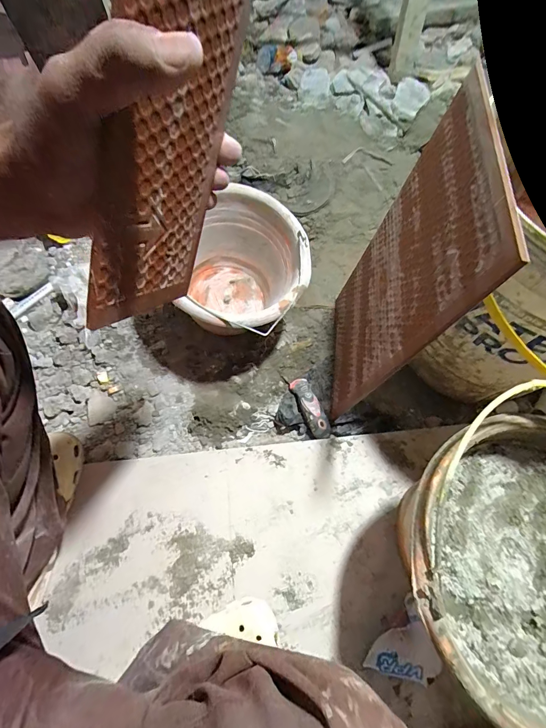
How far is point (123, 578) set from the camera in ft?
1.597

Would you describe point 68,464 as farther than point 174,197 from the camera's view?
Yes

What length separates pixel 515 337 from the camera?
37.9 centimetres

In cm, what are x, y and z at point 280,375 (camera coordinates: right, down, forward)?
(1.3, 2.2, 64.0)

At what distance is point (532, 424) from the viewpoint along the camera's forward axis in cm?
36.8

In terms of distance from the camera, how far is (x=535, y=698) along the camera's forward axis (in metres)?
0.321

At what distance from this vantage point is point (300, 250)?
57.0 cm

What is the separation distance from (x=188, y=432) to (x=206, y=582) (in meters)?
0.222

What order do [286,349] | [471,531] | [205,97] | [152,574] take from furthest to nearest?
[286,349] → [152,574] → [471,531] → [205,97]

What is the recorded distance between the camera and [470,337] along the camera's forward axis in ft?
1.445

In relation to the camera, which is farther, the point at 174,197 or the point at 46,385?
the point at 46,385

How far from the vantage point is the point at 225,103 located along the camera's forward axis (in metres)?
0.242

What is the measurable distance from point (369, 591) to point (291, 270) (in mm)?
498

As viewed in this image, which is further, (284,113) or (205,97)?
(284,113)

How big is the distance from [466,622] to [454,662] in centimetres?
6.0

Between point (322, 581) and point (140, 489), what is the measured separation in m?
0.294

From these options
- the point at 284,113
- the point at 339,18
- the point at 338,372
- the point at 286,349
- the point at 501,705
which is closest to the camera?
the point at 501,705

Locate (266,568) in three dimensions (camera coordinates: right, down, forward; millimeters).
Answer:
(-9, 288, 492)

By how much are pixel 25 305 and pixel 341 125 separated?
2.926 ft

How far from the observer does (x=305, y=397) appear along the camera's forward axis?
59.2 centimetres

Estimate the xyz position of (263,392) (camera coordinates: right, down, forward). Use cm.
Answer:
(-1.7, 5.1, 63.0)

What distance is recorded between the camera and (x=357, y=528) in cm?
50.9

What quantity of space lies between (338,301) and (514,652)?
0.530 metres
